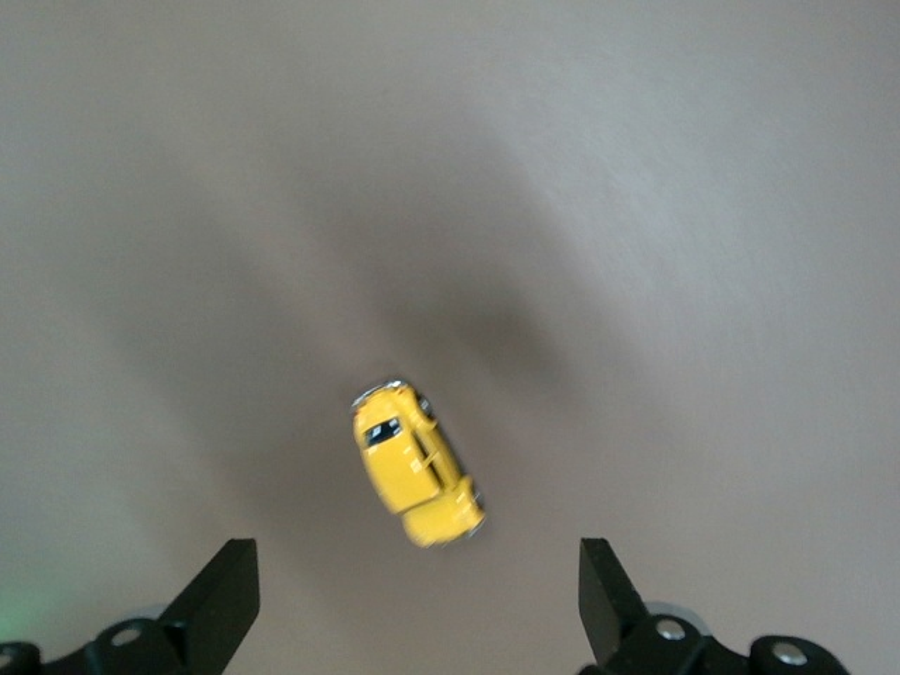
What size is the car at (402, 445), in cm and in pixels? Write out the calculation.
Real span ≈ 10.8 cm
Edges: (370, 388), (454, 539)
Span in pixels = sqrt((454 - 370)^2 + (539 - 388)^2) = 173 px
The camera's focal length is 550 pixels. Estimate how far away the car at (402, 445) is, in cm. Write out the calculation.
Distance = focal length * real span / span in pixels = 550 * 10.8 / 173 = 34.3 cm
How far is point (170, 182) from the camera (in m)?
0.341
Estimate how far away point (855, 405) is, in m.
0.298
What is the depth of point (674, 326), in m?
0.307
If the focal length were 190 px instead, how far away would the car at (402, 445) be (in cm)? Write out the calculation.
Distance = focal length * real span / span in pixels = 190 * 10.8 / 173 = 11.9 cm
